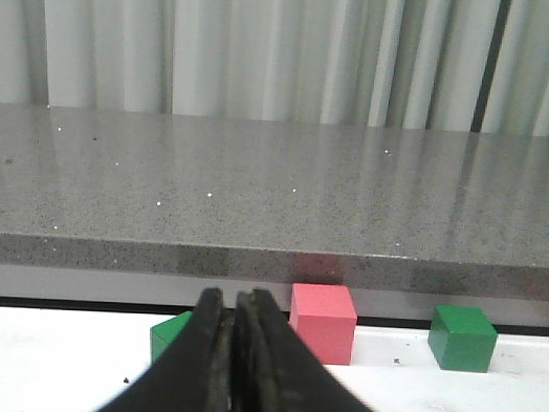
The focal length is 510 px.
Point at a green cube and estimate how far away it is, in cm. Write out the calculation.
Location: (463, 337)
Opposite edges: (428, 335), (495, 341)
Apparent span = sqrt((495 - 428)^2 + (341 - 335)^2) = 67 px
Physical span ≈ 6.8 cm
Distance from the camera = focal length * physical span / apparent span = 510 * 6.8 / 67 = 51.8 cm
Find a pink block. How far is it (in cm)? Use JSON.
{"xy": [323, 317], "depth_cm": 51.3}
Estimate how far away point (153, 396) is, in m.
0.070
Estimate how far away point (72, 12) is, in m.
1.073
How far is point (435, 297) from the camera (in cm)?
58.6
